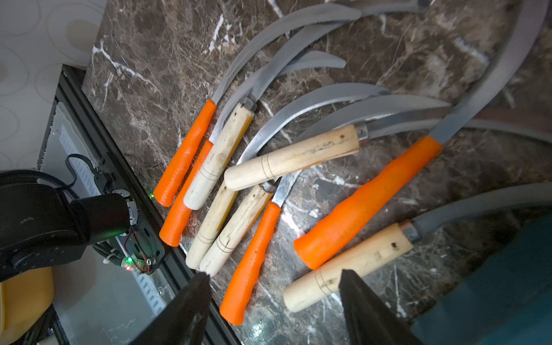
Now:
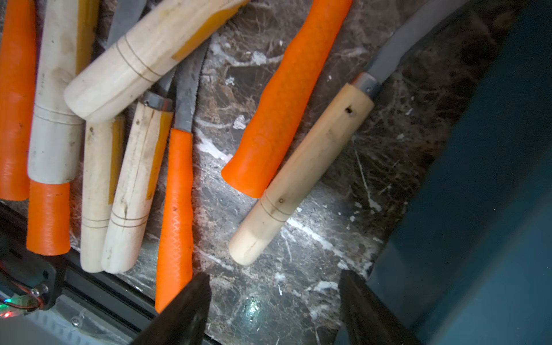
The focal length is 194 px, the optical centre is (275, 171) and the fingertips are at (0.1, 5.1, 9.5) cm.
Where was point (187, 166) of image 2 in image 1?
[272, 227]
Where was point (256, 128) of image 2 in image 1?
[327, 225]
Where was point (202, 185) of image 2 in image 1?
[276, 240]
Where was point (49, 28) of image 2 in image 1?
[225, 133]
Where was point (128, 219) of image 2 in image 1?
[227, 248]
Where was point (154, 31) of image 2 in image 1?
[284, 162]
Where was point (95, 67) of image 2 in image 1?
[246, 168]
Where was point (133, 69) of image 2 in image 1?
[266, 175]
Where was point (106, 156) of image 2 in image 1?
[226, 204]
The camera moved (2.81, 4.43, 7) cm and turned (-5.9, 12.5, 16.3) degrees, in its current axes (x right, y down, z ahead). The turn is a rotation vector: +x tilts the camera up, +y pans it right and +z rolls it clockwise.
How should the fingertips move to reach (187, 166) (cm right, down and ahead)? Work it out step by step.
Same point in image 1: (272, 227)
Lens distortion: small
With the camera's turn undone = (272, 227) rotated by (5.9, -12.5, -16.3) degrees = (243, 212)
Parallax in x = 243 - 187 = 56 px
Pixels from centre = 243 - 275 = -32 px
Depth = (focal length * move right - pixels from centre * move ahead) / parallax = (194 * 2.81 - (-32) * 7) / 56 = (545.14 - (-224)) / 56 = 769.14 / 56 = 13.7 cm
Right of the camera = (x - centre x) * depth / focal length = (187 - 275) * 13.7 / 194 = -6.2 cm
Down from the camera = (y - centre y) * depth / focal length = (166 - 171) * 13.7 / 194 = -0.4 cm
From the fingertips = (right, down, depth) - fingertips = (-6.2, -0.4, 13.7) - (0.1, 5.1, 9.5) = (-6.3, -5.5, 4.2) cm
Would closing now pinch that exact spot? no
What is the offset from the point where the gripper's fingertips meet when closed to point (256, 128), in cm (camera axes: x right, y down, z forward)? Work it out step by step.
Same point in image 1: (327, 225)
Lens distortion: small, but non-square pixels can throw off triangulation
Depth by eye ≈ 11.7 cm
Right of the camera ≈ -1.1 cm
Down from the camera ≈ -2.4 cm
From the fingertips = (right, down, depth) - fingertips = (-1.1, -2.4, 11.7) - (0.1, 5.1, 9.5) = (-1.2, -7.5, 2.2) cm
Would closing now pinch that exact spot? no
